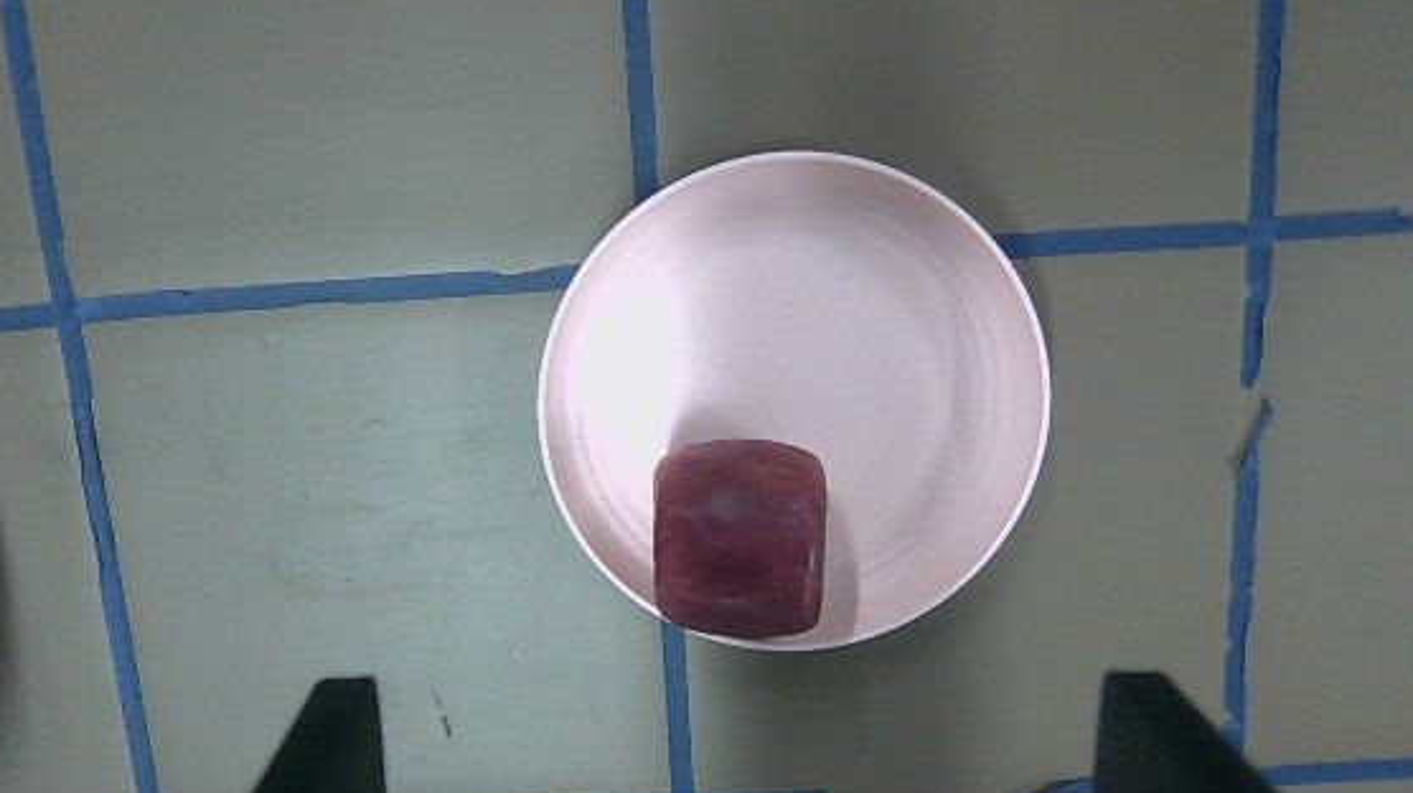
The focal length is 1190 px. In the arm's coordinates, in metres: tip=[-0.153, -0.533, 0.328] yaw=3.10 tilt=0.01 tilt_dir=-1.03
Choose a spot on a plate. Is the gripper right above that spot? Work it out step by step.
Plate: pixel (814, 303)
Where the gripper would land: (702, 352)
Offset right in the image ≈ 0.044 m
Offset up in the image ≈ 0.020 m
Image right, in the arm's axes = (cos(yaw), sin(yaw)) = (cos(3.10), sin(3.10)) = (-0.999, 0.042)
Image up, in the arm's axes = (-sin(yaw), cos(yaw)) = (-0.042, -0.999)
Move = offset right × image right + offset up × image up = 0.044 × (-0.999, 0.042) + 0.020 × (-0.042, -0.999) = (-0.045, -0.018) m
Target = tip + move = (-0.153, -0.533) + (-0.045, -0.018) = (-0.198, -0.551) m
Length of the move = √((-0.045)² + (-0.018)²) = 0.048 m
Lined up (within 0.02 m)? 0.048 ≥ 0.02, so no
